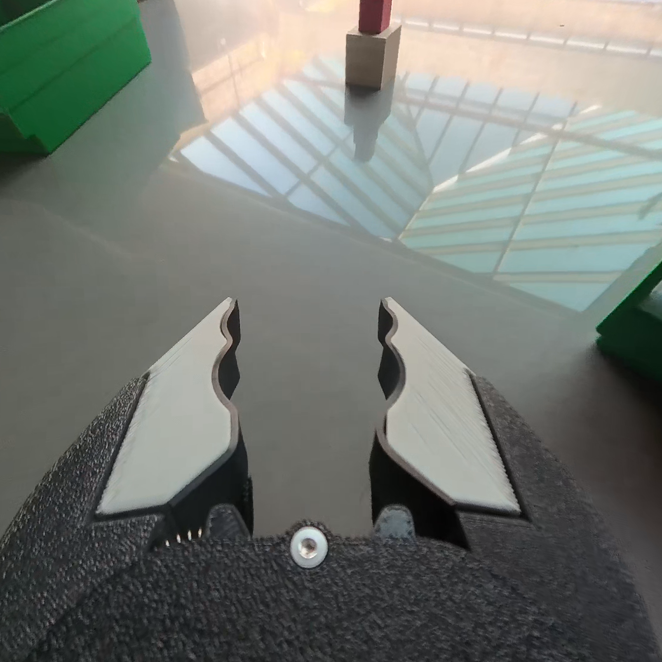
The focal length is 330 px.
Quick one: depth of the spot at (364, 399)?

0.203 m

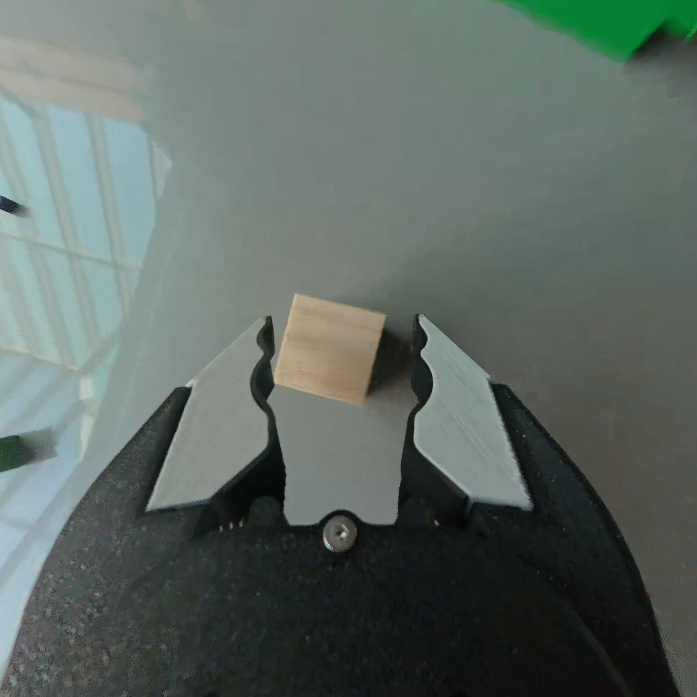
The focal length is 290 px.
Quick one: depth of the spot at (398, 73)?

0.211 m

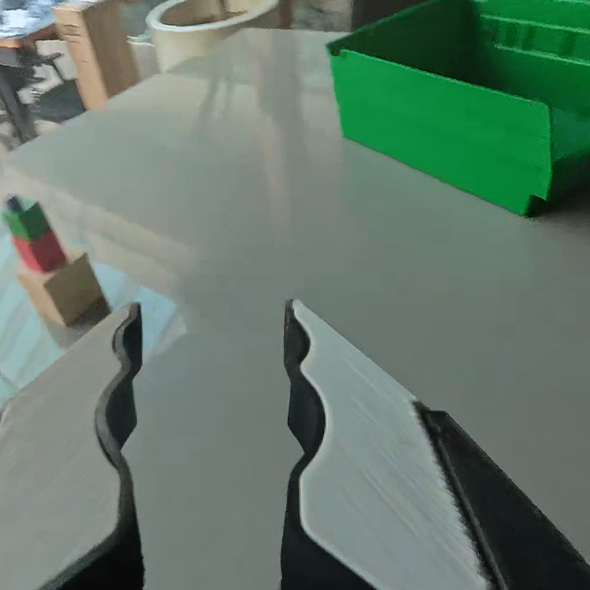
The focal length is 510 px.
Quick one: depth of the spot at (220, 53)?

0.994 m

